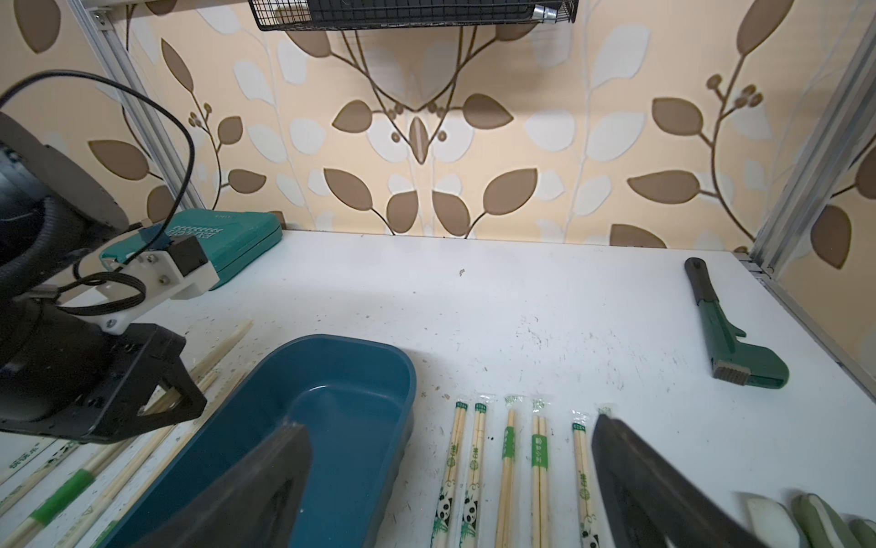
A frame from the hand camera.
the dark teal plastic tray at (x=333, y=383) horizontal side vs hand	left
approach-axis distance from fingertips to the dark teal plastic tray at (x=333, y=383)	19.4 centimetres
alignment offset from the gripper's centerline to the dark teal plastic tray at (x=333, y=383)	left 13.0 centimetres / down 17.7 centimetres
